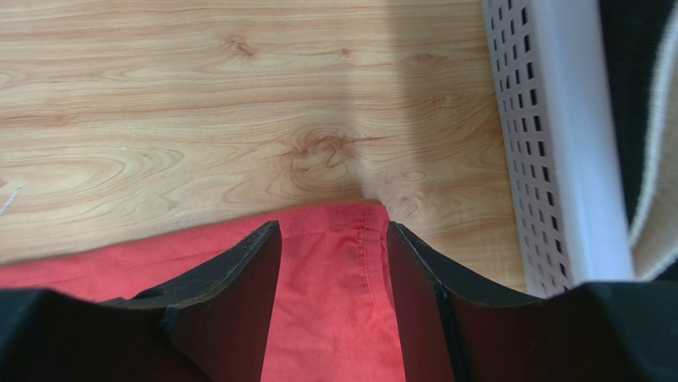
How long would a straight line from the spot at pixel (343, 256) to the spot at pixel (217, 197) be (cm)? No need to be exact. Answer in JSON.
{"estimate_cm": 8}
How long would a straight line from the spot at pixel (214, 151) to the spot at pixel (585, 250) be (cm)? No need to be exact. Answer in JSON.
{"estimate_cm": 17}
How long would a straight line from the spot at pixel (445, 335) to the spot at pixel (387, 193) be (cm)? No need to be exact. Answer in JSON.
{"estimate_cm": 13}
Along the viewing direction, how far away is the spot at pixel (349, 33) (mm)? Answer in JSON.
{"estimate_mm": 188}
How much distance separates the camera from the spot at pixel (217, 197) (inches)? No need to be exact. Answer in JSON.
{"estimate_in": 8}
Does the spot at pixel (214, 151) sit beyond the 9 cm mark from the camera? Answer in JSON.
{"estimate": true}
